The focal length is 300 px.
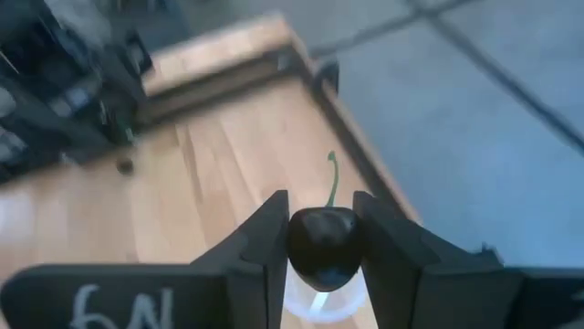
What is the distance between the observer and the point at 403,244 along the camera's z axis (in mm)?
69

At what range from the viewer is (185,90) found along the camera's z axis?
1.727ft

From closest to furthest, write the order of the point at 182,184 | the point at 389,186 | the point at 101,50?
the point at 101,50
the point at 389,186
the point at 182,184

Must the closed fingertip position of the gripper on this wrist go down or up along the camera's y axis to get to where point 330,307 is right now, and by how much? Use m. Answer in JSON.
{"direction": "down", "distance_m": 0.149}

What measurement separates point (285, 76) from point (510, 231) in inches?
45.99

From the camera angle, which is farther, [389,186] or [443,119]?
[443,119]

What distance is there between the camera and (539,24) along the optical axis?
5.628 ft

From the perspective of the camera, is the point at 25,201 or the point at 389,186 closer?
the point at 389,186

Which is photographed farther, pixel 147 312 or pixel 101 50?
pixel 101 50

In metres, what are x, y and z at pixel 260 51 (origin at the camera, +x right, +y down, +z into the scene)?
(-0.055, -0.206, 0.553)

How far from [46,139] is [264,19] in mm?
472

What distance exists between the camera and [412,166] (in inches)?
53.22

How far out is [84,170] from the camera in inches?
18.79

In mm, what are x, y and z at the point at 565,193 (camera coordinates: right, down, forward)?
(1138, 127, 1219)

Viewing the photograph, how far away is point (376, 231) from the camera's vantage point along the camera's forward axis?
3.16 inches

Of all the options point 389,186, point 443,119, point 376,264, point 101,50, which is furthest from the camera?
point 443,119

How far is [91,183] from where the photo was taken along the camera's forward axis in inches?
18.27

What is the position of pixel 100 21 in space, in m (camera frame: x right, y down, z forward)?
(-0.188, -0.140, 0.293)

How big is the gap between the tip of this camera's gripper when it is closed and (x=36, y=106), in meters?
0.294

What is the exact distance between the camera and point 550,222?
116.7 centimetres

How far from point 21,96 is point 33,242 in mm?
267

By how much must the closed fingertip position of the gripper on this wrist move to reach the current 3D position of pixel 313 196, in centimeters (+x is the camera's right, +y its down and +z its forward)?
(2.2, 2.8, 30.9)

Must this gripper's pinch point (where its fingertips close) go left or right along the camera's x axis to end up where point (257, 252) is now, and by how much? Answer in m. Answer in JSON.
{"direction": "left", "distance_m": 0.018}

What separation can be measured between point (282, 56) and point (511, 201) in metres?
1.209

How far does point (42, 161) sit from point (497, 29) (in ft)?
7.166

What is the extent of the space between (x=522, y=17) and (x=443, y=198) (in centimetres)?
134.0

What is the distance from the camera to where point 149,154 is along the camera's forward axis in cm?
48.1
